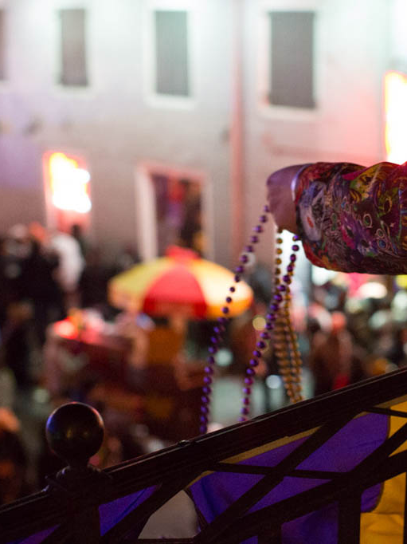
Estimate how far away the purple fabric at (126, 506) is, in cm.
132.5
